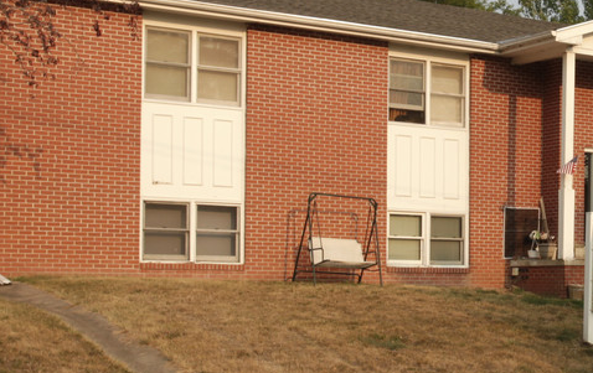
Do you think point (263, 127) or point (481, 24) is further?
point (481, 24)

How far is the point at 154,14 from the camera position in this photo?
19131 millimetres

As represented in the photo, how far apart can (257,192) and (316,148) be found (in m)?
1.31

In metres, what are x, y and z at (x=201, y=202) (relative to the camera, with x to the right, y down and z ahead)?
(-1.49, 0.25, 19.42)

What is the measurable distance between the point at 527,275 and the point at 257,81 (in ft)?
20.1

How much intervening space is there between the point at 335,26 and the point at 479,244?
4841mm

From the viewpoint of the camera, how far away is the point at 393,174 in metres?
20.9

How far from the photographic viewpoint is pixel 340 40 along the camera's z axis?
804 inches

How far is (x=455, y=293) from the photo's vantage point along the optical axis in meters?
18.3

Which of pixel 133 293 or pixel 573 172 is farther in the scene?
pixel 573 172

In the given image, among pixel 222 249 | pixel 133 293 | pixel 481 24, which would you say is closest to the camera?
pixel 133 293

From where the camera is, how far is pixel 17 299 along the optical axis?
1573cm

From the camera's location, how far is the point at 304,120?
20085 mm

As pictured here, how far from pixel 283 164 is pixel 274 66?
63.8 inches

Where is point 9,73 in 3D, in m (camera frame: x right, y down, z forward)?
(-4.17, -1.67, 18.17)

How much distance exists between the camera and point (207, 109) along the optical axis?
1941cm

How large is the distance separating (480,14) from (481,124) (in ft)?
18.1

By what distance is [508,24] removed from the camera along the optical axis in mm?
25374

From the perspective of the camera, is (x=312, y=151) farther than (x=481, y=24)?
No

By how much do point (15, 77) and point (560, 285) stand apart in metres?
9.66

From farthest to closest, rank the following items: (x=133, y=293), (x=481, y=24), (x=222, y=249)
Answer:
(x=481, y=24), (x=222, y=249), (x=133, y=293)

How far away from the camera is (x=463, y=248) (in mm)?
21505

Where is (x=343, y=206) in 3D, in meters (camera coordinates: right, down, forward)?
(0.79, 0.34, 20.44)
